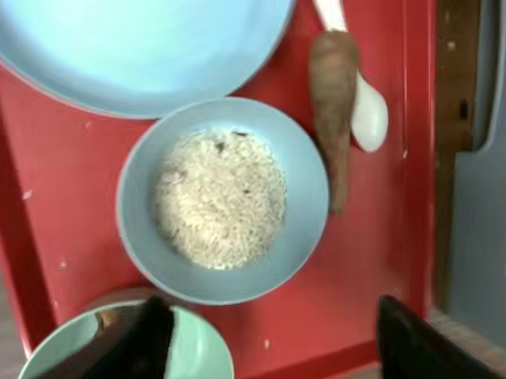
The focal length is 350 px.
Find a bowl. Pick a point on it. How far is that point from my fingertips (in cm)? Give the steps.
Where the fingertips would meet: at (271, 313), depth ≈ 9.5 cm
Bowl: at (200, 285), depth ≈ 20.9 cm
Ahead = object depth - fingertip depth = 20.9 - 9.5 = 11.4 cm
Right of the fingertips ≈ -4.4 cm
Down from the fingertips ≈ 2.3 cm
Straight-line distance = √(ahead² + right² + down²) = √(11.4² + (-4.4)² + 2.3²) = 12.4 cm
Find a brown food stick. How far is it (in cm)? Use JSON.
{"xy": [333, 53], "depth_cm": 21.0}
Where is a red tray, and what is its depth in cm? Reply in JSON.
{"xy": [47, 149], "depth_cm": 20.3}
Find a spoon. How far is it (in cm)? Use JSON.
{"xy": [372, 115], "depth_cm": 25.1}
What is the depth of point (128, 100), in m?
0.202
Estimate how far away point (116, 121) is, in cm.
21.1
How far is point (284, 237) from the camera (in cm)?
23.4
